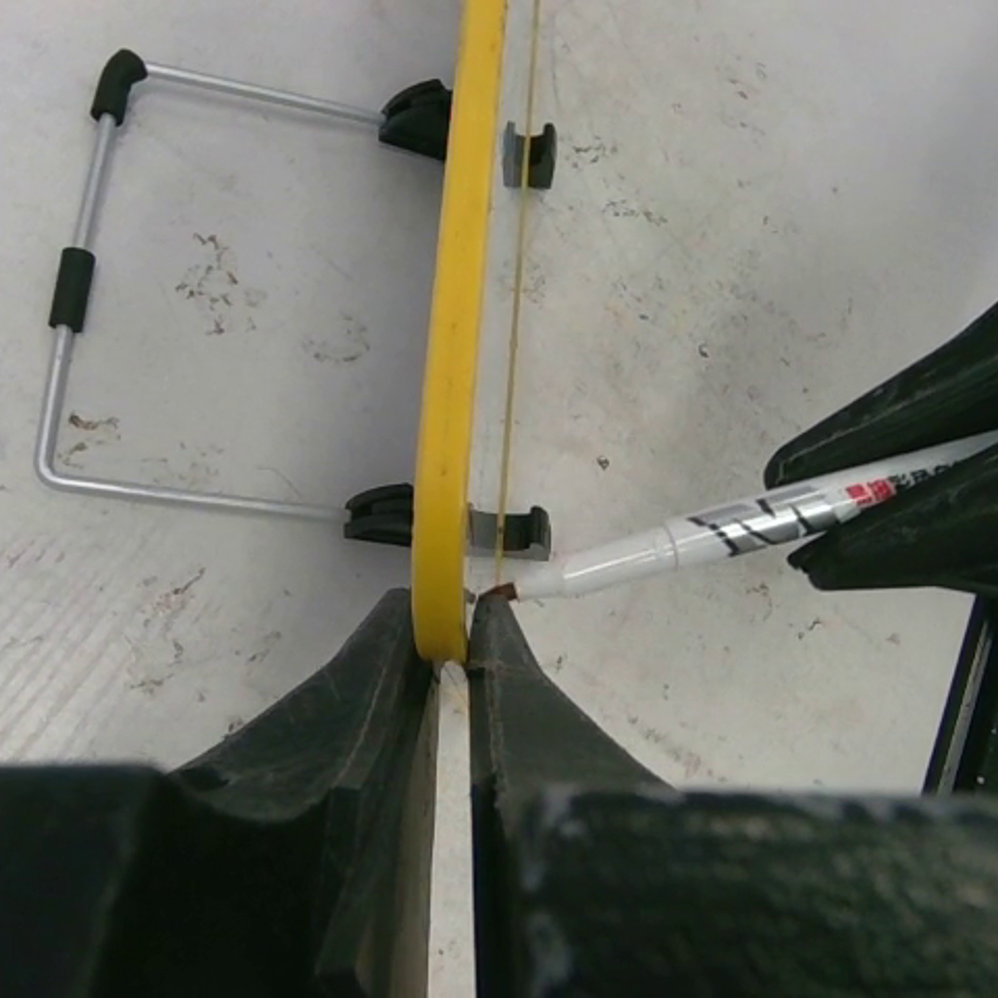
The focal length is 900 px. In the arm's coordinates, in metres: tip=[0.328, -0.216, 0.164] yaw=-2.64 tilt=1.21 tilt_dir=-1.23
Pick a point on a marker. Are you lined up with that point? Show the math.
Marker: at (795, 510)
Where the gripper would land if lowered vertically: (278, 690)
Offset right in the picture ~ 0.060 m
Offset up in the picture ~ 0.020 m
Picture right, in the arm's axes = (cos(yaw), sin(yaw)) = (cos(-2.64), sin(-2.64)) = (-0.877, -0.481)
Picture up, in the arm's axes = (-sin(yaw), cos(yaw)) = (0.481, -0.877)
Move = offset right * picture right + offset up * picture up = 0.060 * (-0.877, -0.481) + 0.020 * (0.481, -0.877) = (-0.043, -0.046) m
Target = tip + move = (0.328, -0.216) + (-0.043, -0.046) = (0.285, -0.262) m
Distance to move = sqrt((-0.043)**2 + (-0.046)**2) = 0.063 m
Lined up (within 0.02 m)? 0.063 >= 0.02, so no
